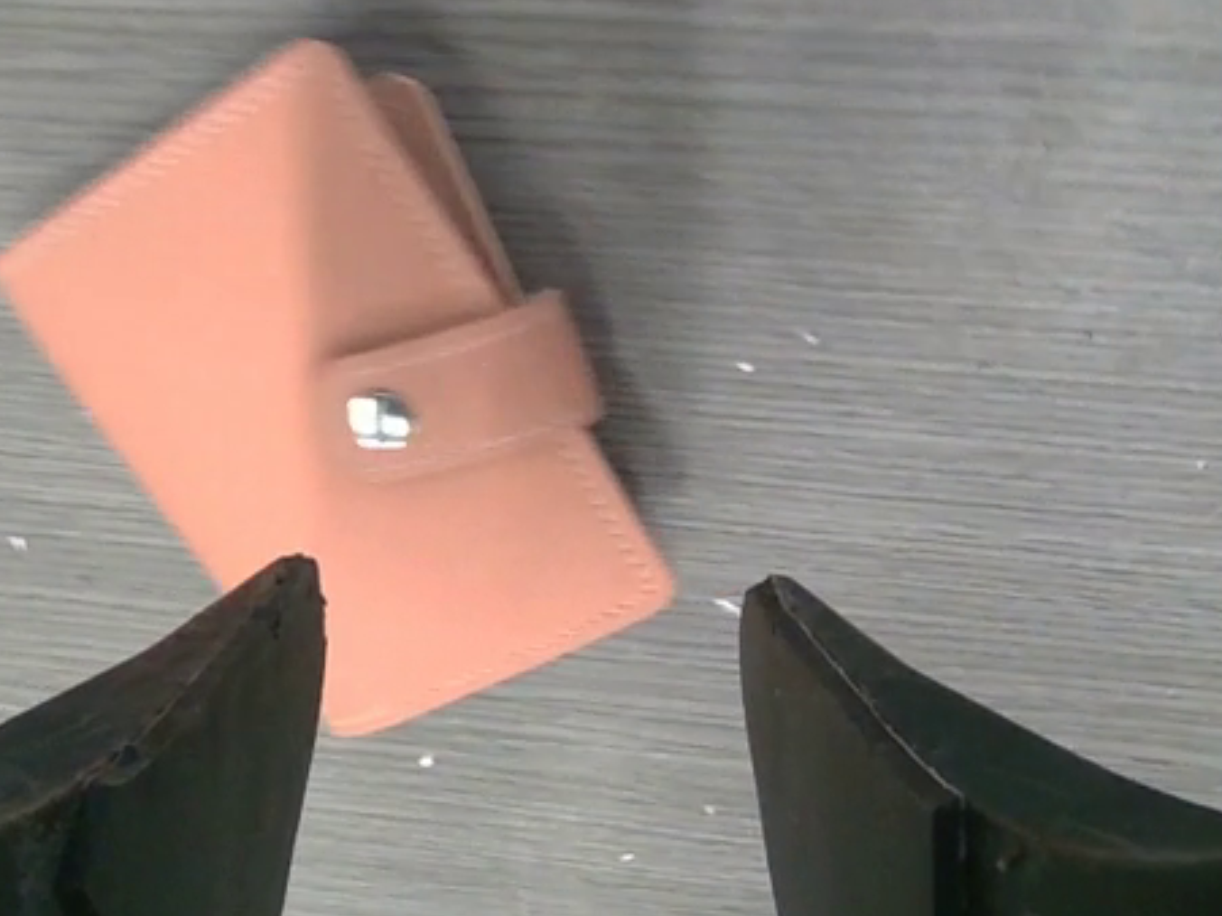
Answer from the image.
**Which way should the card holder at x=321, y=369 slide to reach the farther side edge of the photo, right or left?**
right

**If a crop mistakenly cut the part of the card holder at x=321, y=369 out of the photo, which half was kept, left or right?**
right

